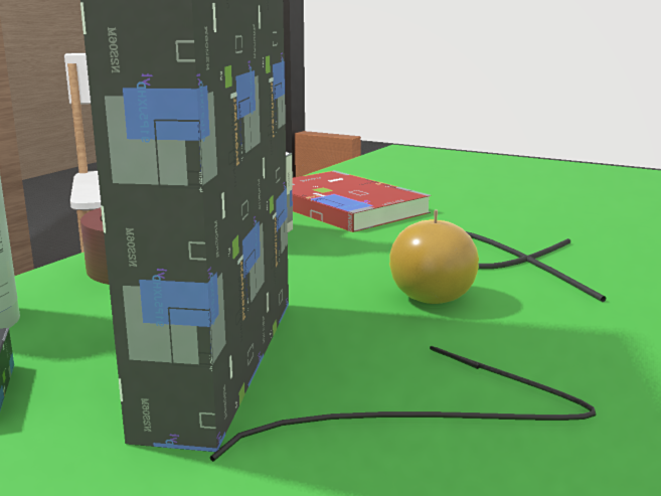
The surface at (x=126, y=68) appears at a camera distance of 12.2 inches.
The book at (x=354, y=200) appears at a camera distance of 30.7 inches.
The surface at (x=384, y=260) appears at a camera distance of 25.8 inches.
